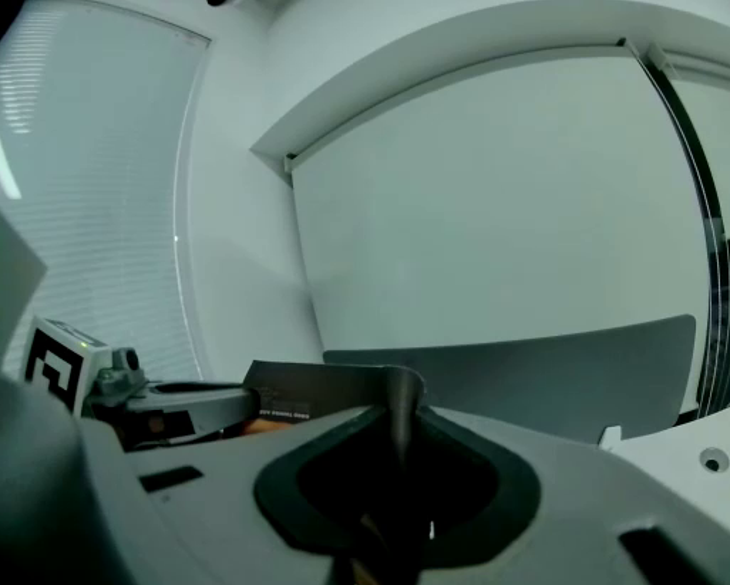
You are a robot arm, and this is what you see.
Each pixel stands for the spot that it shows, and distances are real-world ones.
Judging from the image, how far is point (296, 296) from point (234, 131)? 70.8 cm
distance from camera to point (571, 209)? 34.1 cm
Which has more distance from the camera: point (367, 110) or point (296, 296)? point (296, 296)
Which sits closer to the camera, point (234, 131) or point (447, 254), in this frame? point (447, 254)
